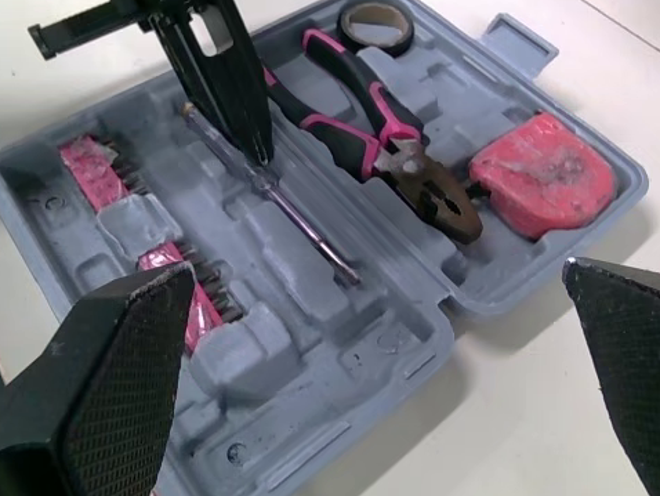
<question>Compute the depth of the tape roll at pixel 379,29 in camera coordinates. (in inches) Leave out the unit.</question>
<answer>12.3</answer>
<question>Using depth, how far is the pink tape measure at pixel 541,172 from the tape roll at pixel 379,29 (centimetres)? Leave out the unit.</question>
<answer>13.4</answer>
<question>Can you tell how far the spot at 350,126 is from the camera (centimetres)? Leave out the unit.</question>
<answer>26.1</answer>
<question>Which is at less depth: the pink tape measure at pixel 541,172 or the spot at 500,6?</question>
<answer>pink tape measure at pixel 541,172</answer>
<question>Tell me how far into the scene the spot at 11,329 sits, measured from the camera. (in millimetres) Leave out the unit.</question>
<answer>232</answer>
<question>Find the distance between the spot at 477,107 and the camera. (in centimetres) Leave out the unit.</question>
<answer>28.1</answer>
